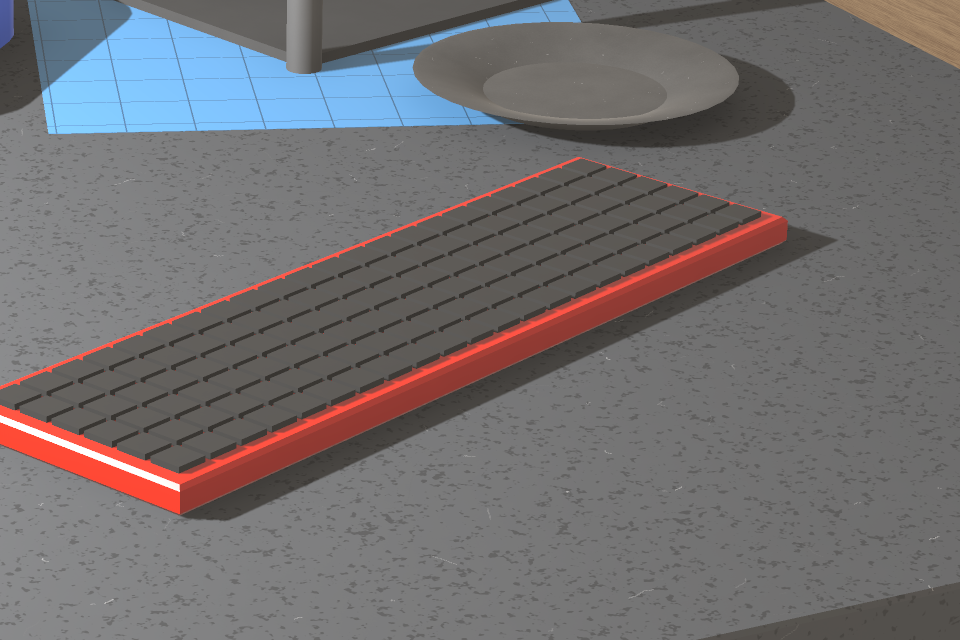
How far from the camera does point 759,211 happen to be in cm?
186.0

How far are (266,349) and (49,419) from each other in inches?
4.64

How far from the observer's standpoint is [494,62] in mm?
2094

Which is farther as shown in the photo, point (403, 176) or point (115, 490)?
point (403, 176)

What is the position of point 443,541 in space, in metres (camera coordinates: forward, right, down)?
(1.540, -0.015, 0.090)

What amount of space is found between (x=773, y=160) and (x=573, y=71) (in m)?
0.161

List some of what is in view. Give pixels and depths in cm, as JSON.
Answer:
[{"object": "plate", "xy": [575, 74], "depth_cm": 208.9}]

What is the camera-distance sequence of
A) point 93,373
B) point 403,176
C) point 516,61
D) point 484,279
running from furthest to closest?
point 516,61, point 403,176, point 484,279, point 93,373

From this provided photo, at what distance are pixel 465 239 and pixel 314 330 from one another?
13.5 cm

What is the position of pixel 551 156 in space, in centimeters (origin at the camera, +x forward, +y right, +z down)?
(197.6, 3.7, -8.5)

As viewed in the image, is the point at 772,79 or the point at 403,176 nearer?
the point at 403,176

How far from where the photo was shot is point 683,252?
5.948ft

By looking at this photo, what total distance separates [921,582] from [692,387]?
0.687 feet

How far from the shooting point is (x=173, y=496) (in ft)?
5.087

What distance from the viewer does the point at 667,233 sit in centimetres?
183.5

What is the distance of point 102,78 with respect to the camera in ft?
6.791

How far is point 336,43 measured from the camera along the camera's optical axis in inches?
83.47

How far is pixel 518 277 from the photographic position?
5.811 ft
